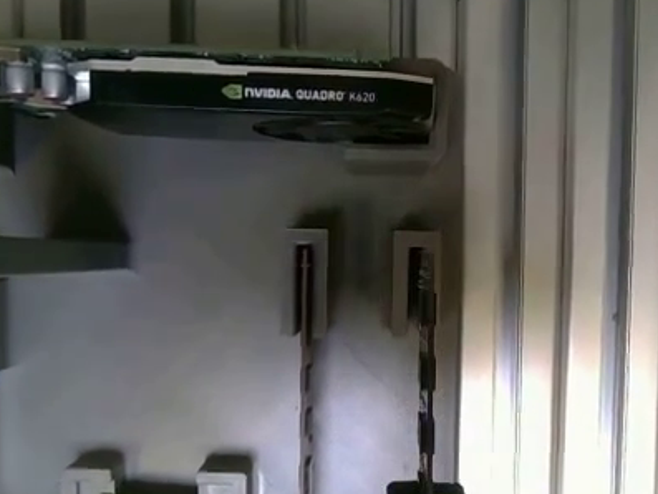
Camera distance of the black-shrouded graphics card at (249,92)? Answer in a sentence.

The depth of the black-shrouded graphics card at (249,92) is 0.162 meters.

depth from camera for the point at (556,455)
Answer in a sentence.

In this image, the depth of the point at (556,455) is roughly 0.232 meters.

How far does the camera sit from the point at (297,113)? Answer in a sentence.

The point at (297,113) appears at a camera distance of 0.163 meters.

